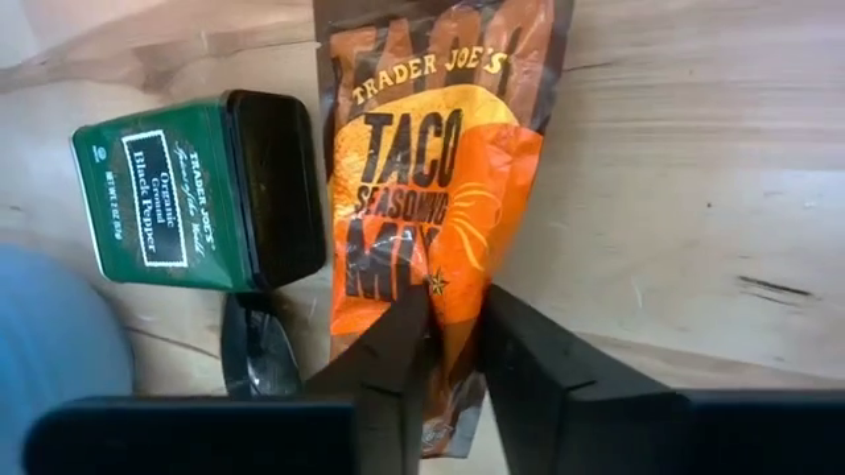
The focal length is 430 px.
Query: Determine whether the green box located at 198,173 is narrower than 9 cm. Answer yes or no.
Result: yes
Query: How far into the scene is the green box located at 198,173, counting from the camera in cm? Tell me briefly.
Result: It's roughly 12.9 cm from the lens.
